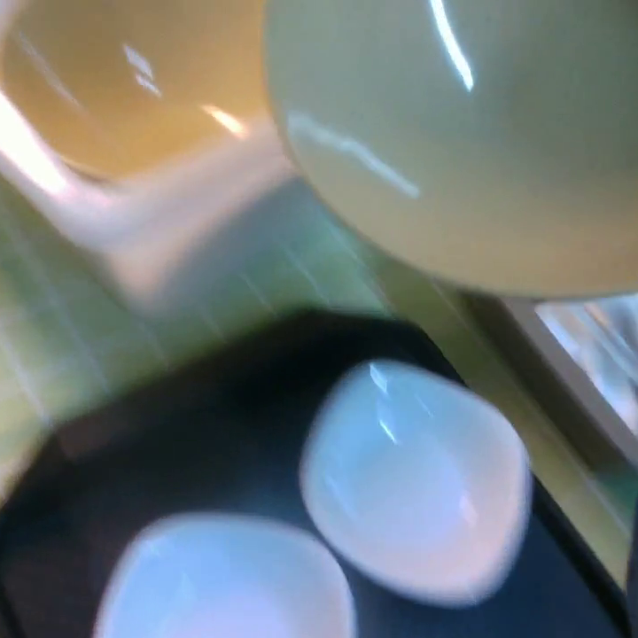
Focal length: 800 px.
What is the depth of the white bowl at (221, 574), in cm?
41.7
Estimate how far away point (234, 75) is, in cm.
60.3
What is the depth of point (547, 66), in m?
0.297
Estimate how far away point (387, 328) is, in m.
0.553
